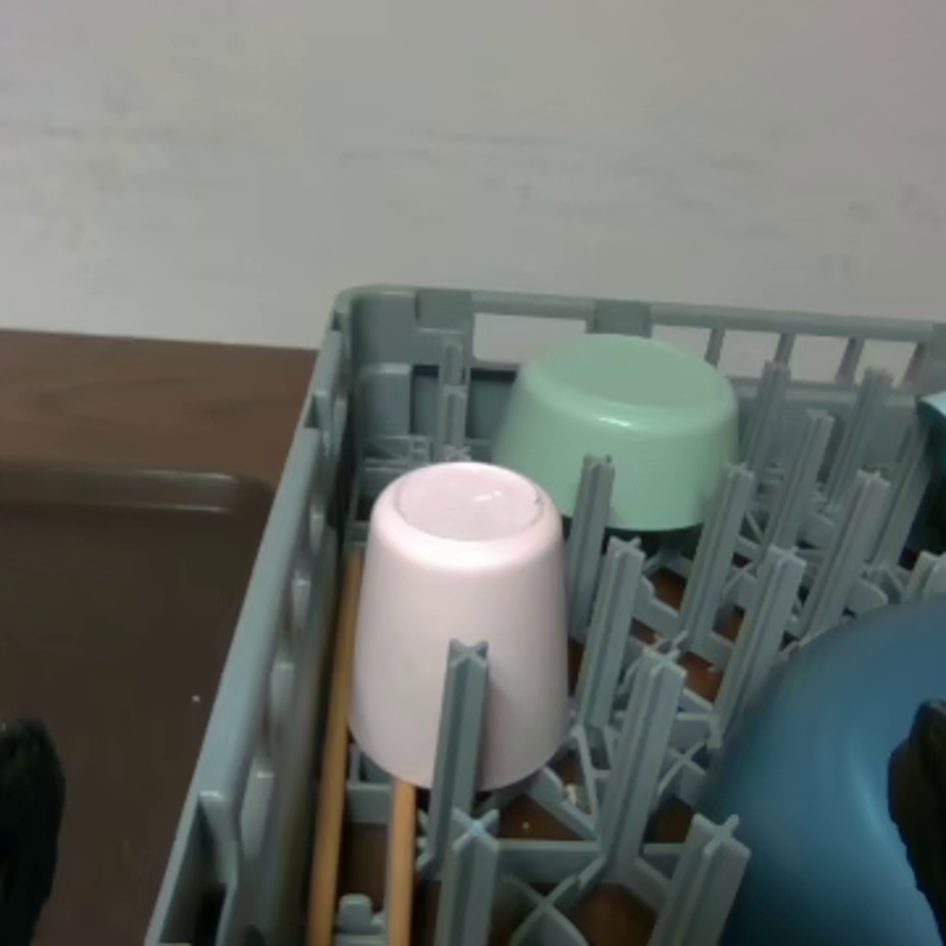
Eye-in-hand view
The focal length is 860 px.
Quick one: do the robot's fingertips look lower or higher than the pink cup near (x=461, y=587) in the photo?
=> lower
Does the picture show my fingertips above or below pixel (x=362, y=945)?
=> above
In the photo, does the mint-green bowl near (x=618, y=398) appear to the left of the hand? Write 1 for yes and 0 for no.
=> 0
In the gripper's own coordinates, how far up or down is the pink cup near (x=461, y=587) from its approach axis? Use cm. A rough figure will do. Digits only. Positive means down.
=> 6
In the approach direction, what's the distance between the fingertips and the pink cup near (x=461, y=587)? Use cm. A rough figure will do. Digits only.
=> 13
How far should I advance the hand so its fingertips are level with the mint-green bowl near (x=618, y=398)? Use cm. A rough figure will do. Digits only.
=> 27
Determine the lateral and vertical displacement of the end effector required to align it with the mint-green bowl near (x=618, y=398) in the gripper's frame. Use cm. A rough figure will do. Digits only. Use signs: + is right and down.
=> [6, 5]
